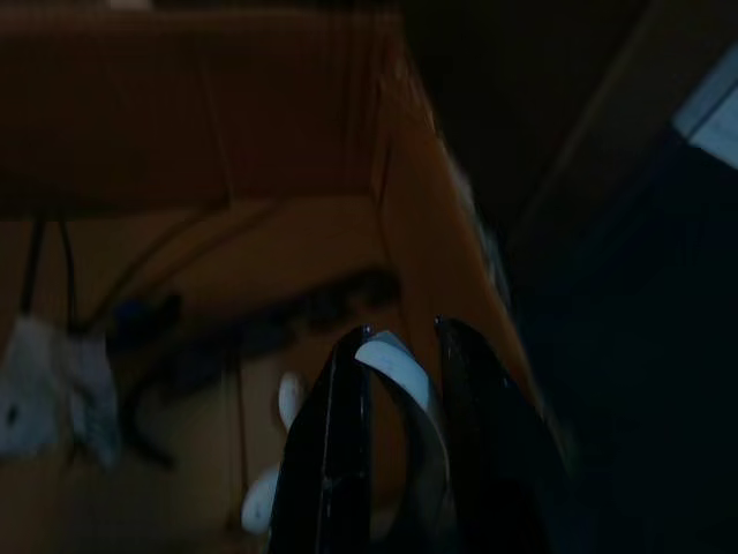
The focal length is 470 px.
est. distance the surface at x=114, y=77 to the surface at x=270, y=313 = 17.5 cm
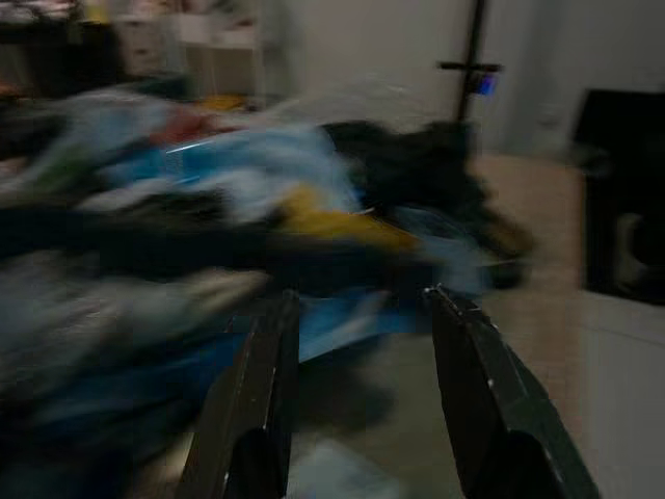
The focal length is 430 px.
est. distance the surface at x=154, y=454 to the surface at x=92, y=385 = 4.1 cm
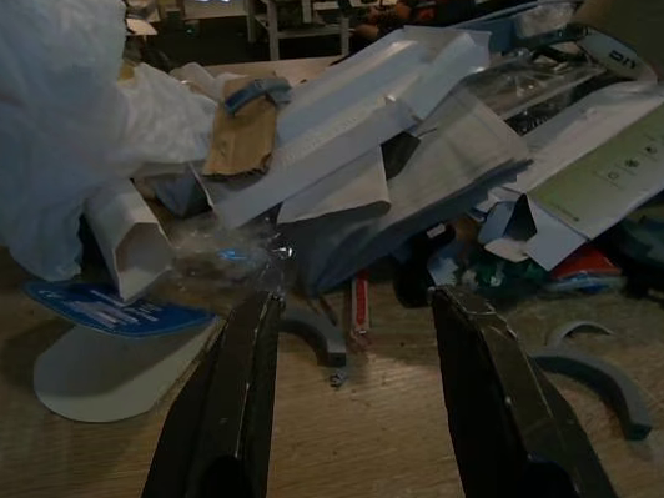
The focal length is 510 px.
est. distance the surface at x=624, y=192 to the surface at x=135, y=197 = 26.3 cm
